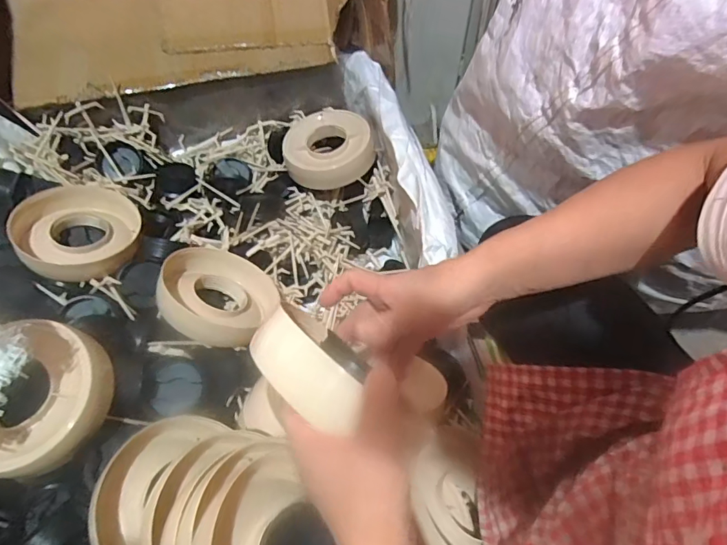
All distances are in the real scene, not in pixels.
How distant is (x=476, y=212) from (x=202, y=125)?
0.583 metres

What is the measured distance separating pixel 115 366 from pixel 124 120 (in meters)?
0.501

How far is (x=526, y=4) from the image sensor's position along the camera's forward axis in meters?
0.503

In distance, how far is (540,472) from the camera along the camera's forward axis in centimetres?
44.8

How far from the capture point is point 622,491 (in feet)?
1.167

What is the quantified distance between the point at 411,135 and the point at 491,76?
169mm

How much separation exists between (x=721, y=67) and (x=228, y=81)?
2.471 feet

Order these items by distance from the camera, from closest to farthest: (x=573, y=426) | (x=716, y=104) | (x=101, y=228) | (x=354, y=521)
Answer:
(x=354, y=521) < (x=716, y=104) < (x=573, y=426) < (x=101, y=228)

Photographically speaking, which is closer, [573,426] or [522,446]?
[573,426]

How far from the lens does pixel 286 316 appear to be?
0.332 m

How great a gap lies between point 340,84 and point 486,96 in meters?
0.443

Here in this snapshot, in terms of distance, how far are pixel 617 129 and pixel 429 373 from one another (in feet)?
1.086

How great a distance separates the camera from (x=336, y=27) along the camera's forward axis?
852 mm

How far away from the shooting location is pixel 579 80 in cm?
44.4

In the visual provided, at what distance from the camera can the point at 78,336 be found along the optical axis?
0.510 metres

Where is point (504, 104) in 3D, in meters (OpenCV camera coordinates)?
(0.168, -0.200, 0.565)

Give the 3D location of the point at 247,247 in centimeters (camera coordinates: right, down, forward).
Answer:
(-18.2, -3.9, 74.5)

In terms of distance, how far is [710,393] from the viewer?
0.848 feet

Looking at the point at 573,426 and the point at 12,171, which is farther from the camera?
the point at 12,171

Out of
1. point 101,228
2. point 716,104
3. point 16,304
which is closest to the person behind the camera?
point 716,104

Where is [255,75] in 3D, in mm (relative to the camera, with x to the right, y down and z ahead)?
(-195, -358, 861)

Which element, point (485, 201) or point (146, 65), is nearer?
point (485, 201)

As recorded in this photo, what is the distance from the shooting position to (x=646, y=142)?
440 millimetres
